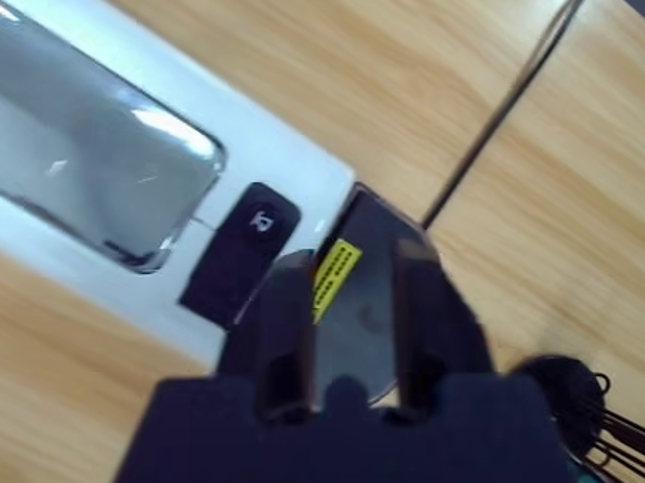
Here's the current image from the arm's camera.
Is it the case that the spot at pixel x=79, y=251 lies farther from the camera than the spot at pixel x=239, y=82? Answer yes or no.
no

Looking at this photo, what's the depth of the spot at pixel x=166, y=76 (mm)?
about 154 mm

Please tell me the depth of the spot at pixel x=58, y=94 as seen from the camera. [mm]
about 141 mm

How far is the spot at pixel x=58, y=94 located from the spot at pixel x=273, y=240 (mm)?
about 78 mm

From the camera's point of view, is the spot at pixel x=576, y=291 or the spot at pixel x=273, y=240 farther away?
the spot at pixel x=576, y=291

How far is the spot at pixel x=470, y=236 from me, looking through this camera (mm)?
about 385 mm

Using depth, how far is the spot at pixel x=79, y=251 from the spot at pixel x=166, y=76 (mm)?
about 64 mm

